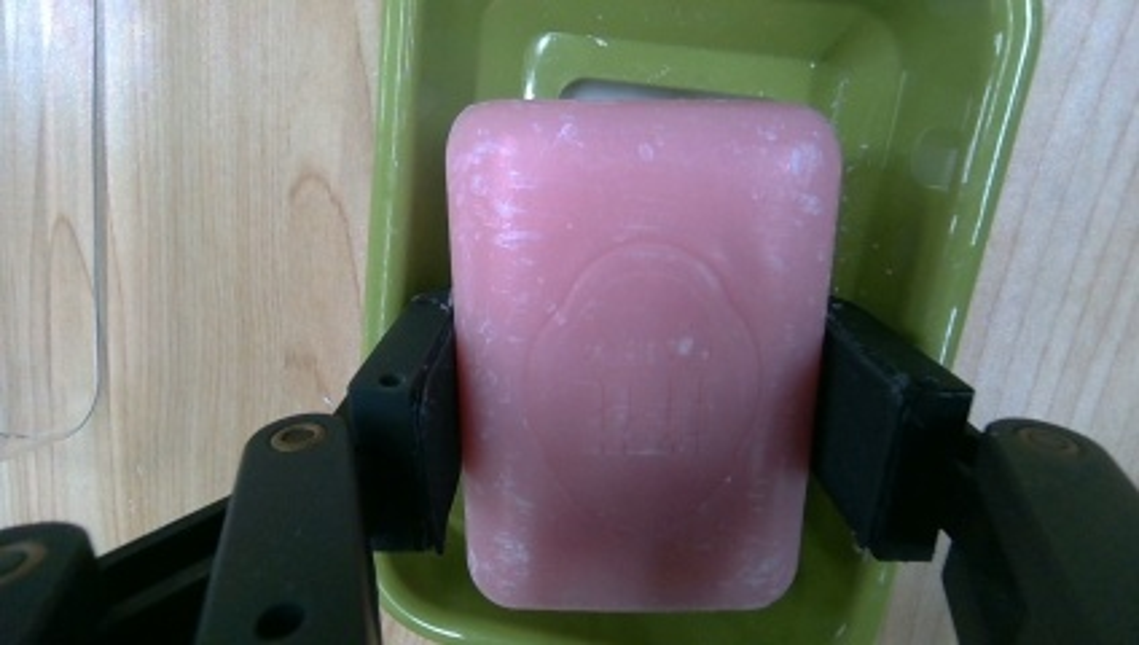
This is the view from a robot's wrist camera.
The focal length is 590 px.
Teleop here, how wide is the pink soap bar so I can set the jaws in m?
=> 0.045
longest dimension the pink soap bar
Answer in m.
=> 0.066
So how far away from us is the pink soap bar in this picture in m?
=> 0.065
